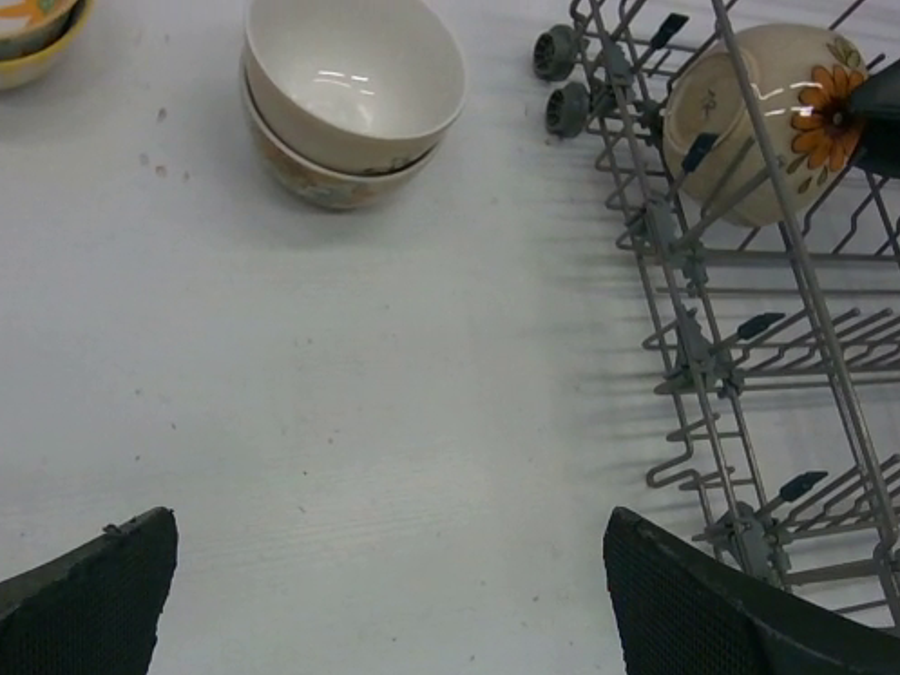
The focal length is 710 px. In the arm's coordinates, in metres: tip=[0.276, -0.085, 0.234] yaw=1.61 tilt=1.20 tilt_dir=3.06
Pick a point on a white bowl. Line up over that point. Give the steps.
White bowl: pixel (355, 78)
Spot straight below the gripper: (265, 631)
Error right in the image: about 0.023 m
Error up in the image: about 0.302 m
Image right, in the arm's axes = (cos(yaw), sin(yaw)) = (cos(1.61), sin(1.61)) = (-0.039, 0.999)
Image up, in the arm's axes = (-sin(yaw), cos(yaw)) = (-0.999, -0.039)
Move = error right * image right + error up * image up = 0.023 * (-0.039, 0.999) + 0.302 * (-0.999, -0.039) = (-0.303, 0.011) m
Goal = tip + move = (0.276, -0.085) + (-0.303, 0.011) = (-0.027, -0.074) m
Distance to move = sqrt((-0.303)^2 + 0.011^2) = 0.303 m
Already lined up (within 0.02 m)? 0.303 >= 0.02, so no
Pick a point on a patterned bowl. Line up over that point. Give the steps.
Patterned bowl: pixel (0, 38)
Spot straight below the gripper: (265, 631)
Error right in the image: about -0.151 m
Error up in the image: about 0.264 m
Image right, in the arm's axes = (cos(yaw), sin(yaw)) = (cos(1.61), sin(1.61)) = (-0.039, 0.999)
Image up, in the arm's axes = (-sin(yaw), cos(yaw)) = (-0.999, -0.039)
Move = error right * image right + error up * image up = -0.151 * (-0.039, 0.999) + 0.264 * (-0.999, -0.039) = (-0.258, -0.161) m
Goal = tip + move = (0.276, -0.085) + (-0.258, -0.161) = (0.018, -0.246) m
Distance to move = sqrt((-0.258)^2 + (-0.161)^2) = 0.304 m
Already lined up (within 0.02 m)? 0.304 >= 0.02, so no
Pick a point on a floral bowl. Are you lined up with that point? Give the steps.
Floral bowl: pixel (804, 69)
Spot straight below the gripper: (265, 631)
Error right in the image: about 0.253 m
Error up in the image: about 0.289 m
Image right, in the arm's axes = (cos(yaw), sin(yaw)) = (cos(1.61), sin(1.61)) = (-0.039, 0.999)
Image up, in the arm's axes = (-sin(yaw), cos(yaw)) = (-0.999, -0.039)
Move = error right * image right + error up * image up = 0.253 * (-0.039, 0.999) + 0.289 * (-0.999, -0.039) = (-0.299, 0.241) m
Goal = tip + move = (0.276, -0.085) + (-0.299, 0.241) = (-0.023, 0.156) m
Distance to move = sqrt((-0.299)^2 + 0.241^2) = 0.384 m
Lined up (within 0.02 m)? 0.384 >= 0.02, so no
